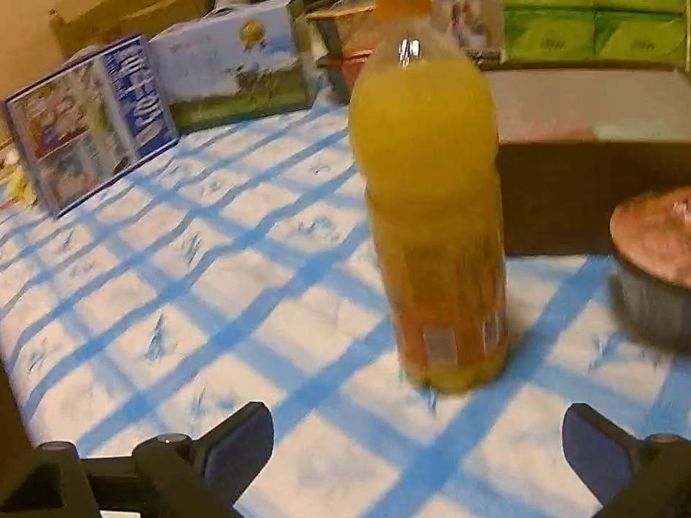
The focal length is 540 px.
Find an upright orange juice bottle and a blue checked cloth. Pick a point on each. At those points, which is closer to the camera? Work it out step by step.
Upright orange juice bottle: at (432, 185), depth ≈ 29.8 cm
Blue checked cloth: at (180, 293), depth ≈ 52.7 cm
Compare the depths: 29.8 < 52.7
Closer: upright orange juice bottle
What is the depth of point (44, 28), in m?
1.149
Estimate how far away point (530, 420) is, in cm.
36.0
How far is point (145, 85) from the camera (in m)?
0.820
